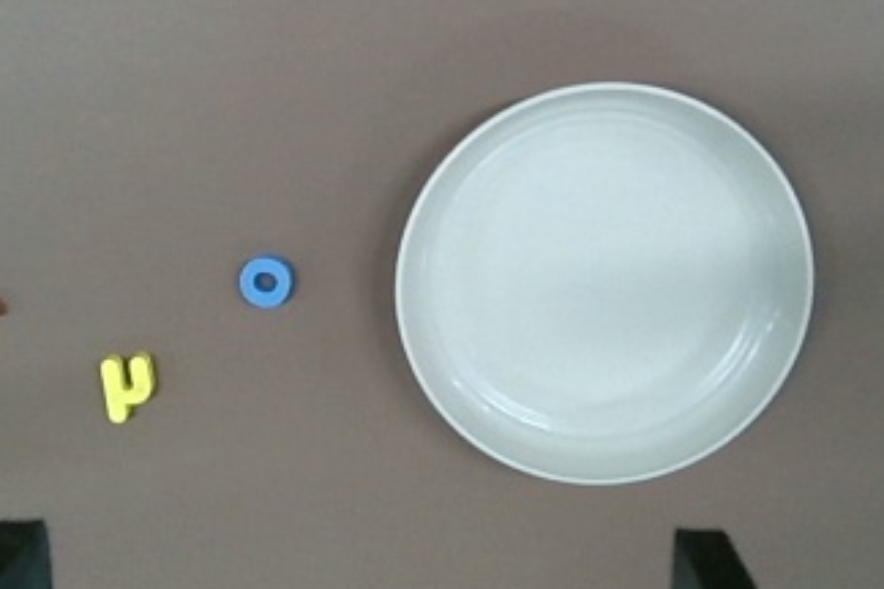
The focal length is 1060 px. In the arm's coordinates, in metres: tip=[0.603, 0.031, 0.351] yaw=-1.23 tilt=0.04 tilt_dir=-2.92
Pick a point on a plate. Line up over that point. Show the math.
Plate: pixel (607, 265)
Where the gripper would land: (414, 179)
Offset right in the picture ≈ 0.094 m
Offset up in the picture ≈ -0.044 m
Picture right, in the arm's axes = (cos(yaw), sin(yaw)) = (cos(-1.23), sin(-1.23)) = (0.334, -0.942)
Picture up, in the arm's axes = (-sin(yaw), cos(yaw)) = (0.942, 0.334)
Move = offset right · picture right + offset up · picture up = 0.094 · (0.334, -0.942) + (-0.044) · (0.942, 0.334) = (-0.010, -0.103) m
New position = tip + move = (0.603, 0.031) + (-0.010, -0.103) = (0.593, -0.072) m
Length of the move = √((-0.010)² + (-0.103)²) = 0.103 m
Lined up before the move (within 0.02 m)? 0.103 ≥ 0.02, so no
